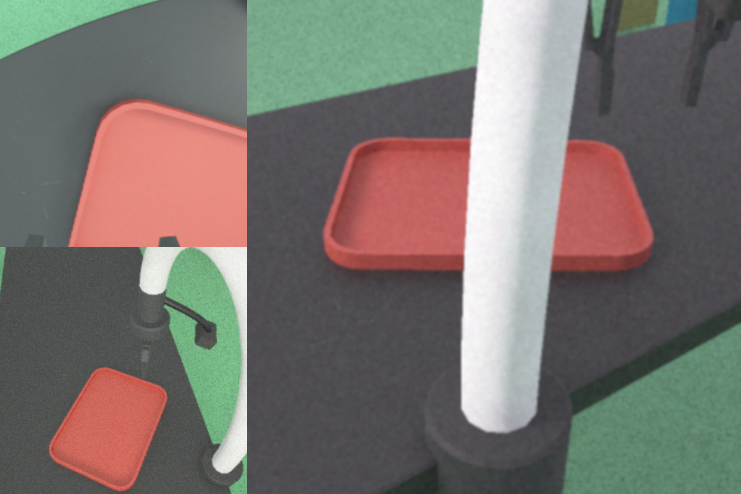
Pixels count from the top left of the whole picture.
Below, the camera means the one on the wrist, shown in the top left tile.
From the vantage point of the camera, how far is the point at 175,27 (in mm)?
210

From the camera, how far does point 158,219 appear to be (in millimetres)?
263

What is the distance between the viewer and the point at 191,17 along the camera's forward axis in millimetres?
208

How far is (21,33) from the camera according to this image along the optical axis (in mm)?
842

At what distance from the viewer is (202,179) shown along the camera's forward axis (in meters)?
0.25

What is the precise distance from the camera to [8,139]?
0.23 m

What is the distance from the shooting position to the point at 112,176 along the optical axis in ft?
0.80

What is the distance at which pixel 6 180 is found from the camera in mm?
242

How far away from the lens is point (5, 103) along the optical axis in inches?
8.62
